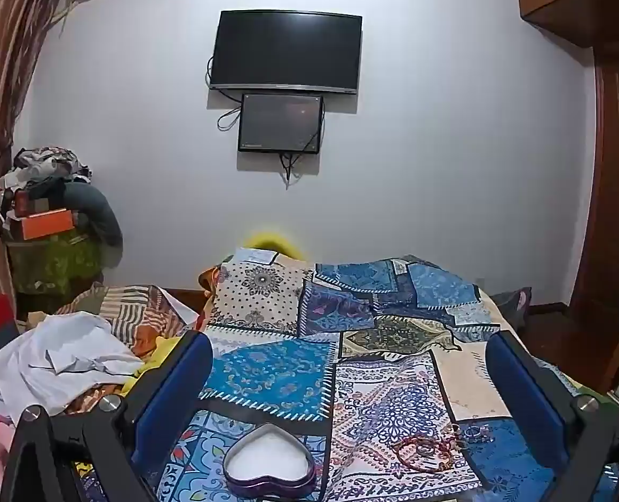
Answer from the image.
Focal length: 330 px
Question: How far is the spot at (290, 67) to the spot at (334, 205)?
A) 11.5 feet
B) 5.2 feet
C) 2.4 feet
D) 1.1 feet
Answer: C) 2.4 feet

Question: Need the camera-distance difference: the spot at (439, 131) minus the spot at (393, 468).
A) 8.6 feet
B) 17.5 feet
C) 4.2 feet
Answer: C) 4.2 feet

Question: What's the range from the camera to the spot at (290, 67)?
A) 4.5 feet
B) 6.8 feet
Answer: A) 4.5 feet

Question: The spot at (82, 270) further away than the spot at (497, 259)?
A) Yes
B) No
Answer: B) No

Question: Let me know whether the spot at (334, 205) is farther from the camera than 8 feet.
A) Yes
B) No
Answer: B) No

Question: Estimate how far from the lens the spot at (214, 87) is.
A) 4.6 feet
B) 8.9 feet
C) 17.3 feet
D) 2.4 feet
Answer: A) 4.6 feet

Question: Give me the direct distance from the spot at (497, 259) to the spot at (439, 131).
A) 1.3 feet
B) 2.8 feet
C) 6.1 feet
Answer: B) 2.8 feet

